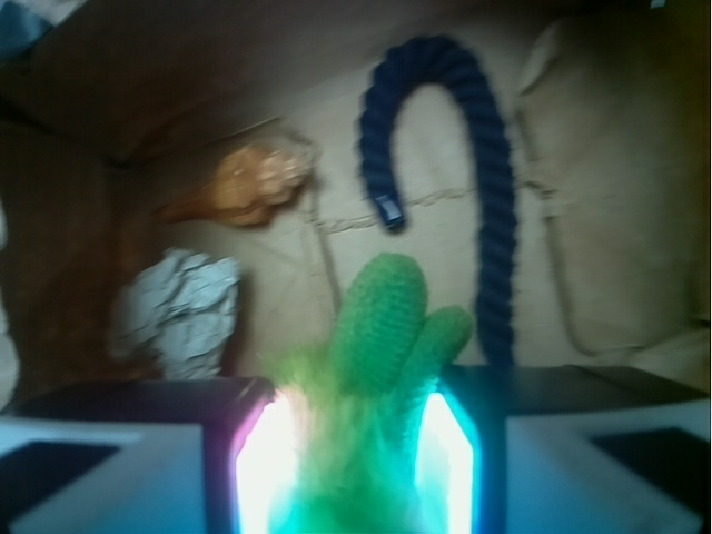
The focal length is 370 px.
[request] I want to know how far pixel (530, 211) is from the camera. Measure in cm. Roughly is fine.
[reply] Around 17 cm
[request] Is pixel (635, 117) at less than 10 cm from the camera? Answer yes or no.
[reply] No
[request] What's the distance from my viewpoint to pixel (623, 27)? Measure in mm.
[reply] Around 147 mm
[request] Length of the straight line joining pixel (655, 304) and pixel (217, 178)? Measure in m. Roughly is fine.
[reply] Around 0.21 m
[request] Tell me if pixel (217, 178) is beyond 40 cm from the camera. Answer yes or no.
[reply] No
